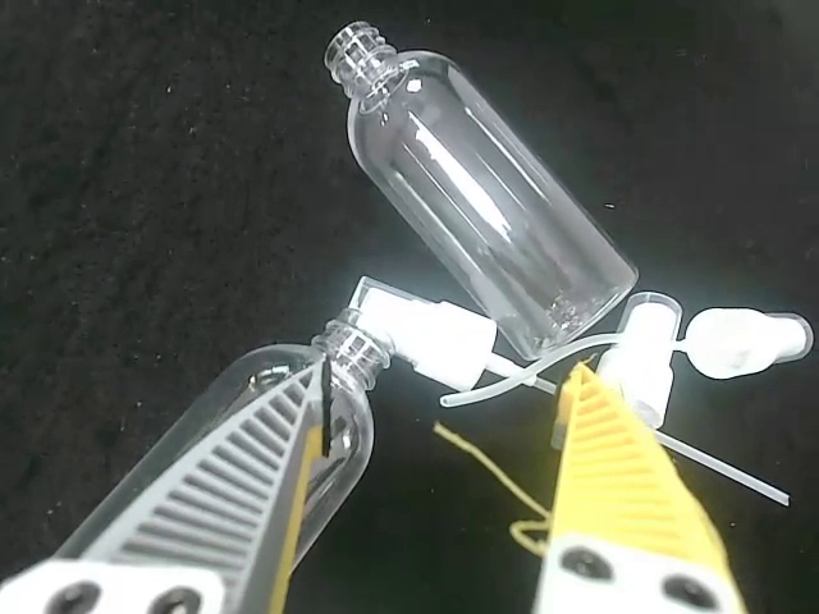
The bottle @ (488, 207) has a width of 1.6 in.
